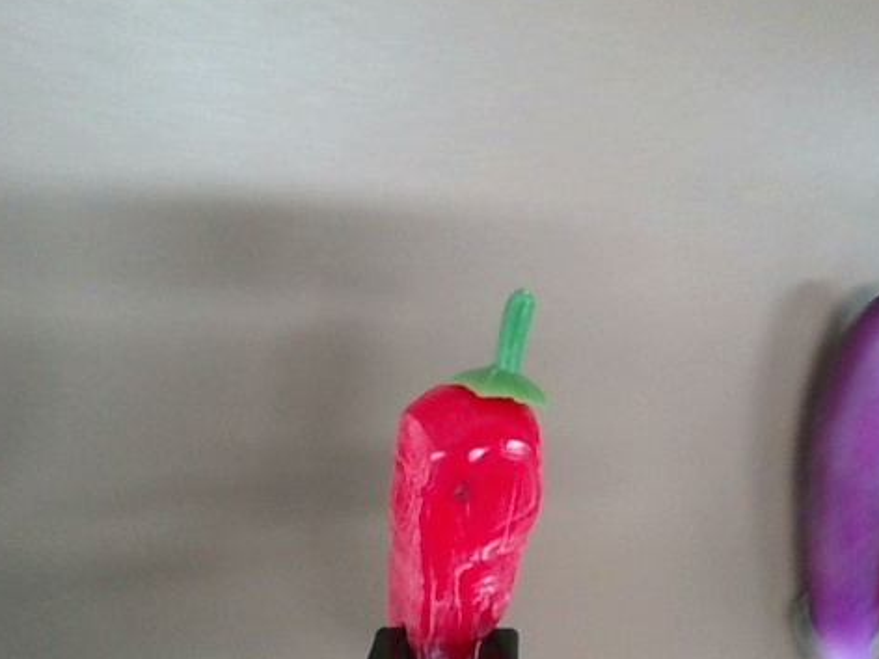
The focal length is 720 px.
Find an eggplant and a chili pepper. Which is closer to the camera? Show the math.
Eggplant: at (863, 399), depth ≈ 33.2 cm
Chili pepper: at (466, 501), depth ≈ 13.8 cm
Comparison: 13.8 < 33.2
Closer: chili pepper
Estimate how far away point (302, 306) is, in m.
0.27
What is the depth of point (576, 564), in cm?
34.9
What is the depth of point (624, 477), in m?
0.34
